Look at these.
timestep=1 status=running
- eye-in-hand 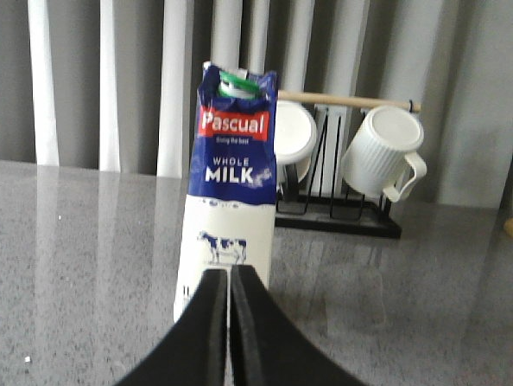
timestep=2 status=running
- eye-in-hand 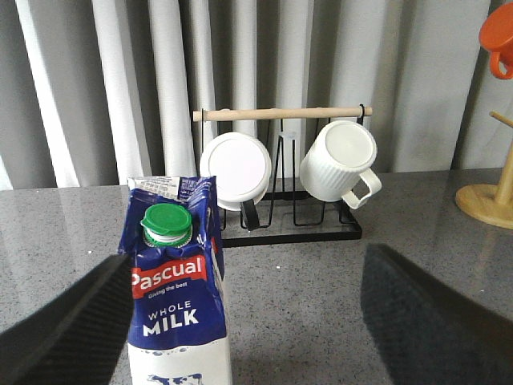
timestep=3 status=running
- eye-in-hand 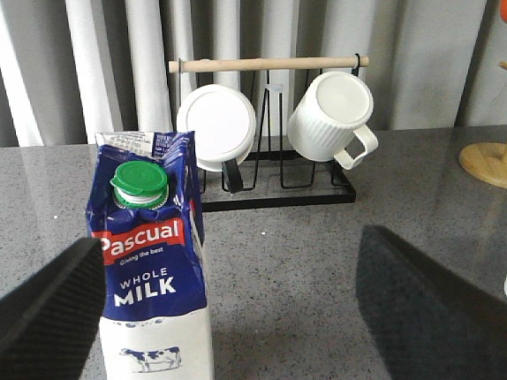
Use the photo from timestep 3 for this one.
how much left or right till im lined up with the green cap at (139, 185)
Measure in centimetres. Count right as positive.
-5.5
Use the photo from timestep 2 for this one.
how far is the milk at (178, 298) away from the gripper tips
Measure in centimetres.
15.9
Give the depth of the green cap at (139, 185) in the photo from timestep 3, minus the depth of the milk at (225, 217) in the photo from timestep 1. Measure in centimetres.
-6.3
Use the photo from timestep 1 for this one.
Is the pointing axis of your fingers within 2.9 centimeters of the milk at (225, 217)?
no
